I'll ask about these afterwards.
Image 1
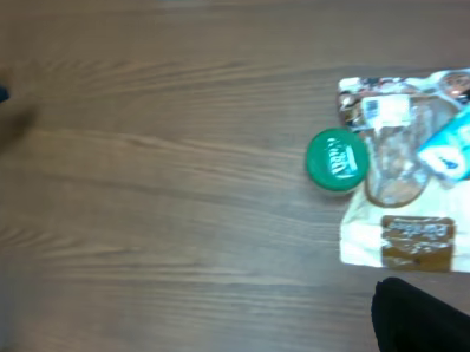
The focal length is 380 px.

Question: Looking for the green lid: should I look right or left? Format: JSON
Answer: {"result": "right"}

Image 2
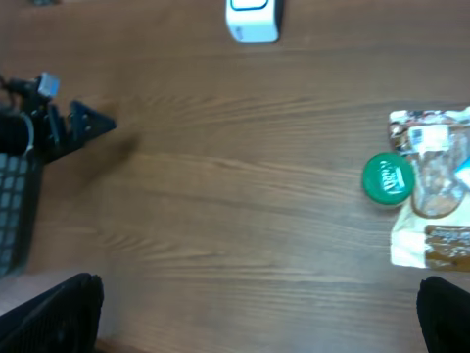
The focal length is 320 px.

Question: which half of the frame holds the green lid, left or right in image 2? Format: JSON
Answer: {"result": "right"}

